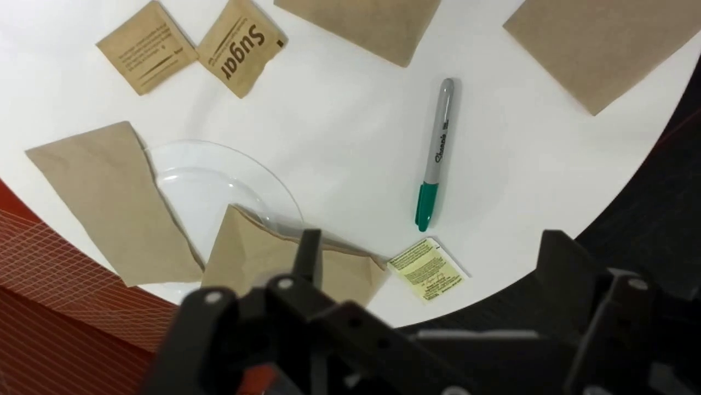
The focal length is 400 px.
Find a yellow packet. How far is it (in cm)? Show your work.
Position in the image: (428, 270)
Opposite edges: (408, 285), (446, 253)
Apparent size = sqrt((446 - 408)**2 + (285 - 253)**2) = 50 px
Physical size ~ 5.2 cm
Distance from the camera = focal length * physical size / apparent size = 400 * 5.2 / 50 = 41.6 cm
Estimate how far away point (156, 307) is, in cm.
80.9
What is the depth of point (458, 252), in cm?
38.5
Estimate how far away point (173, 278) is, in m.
0.41
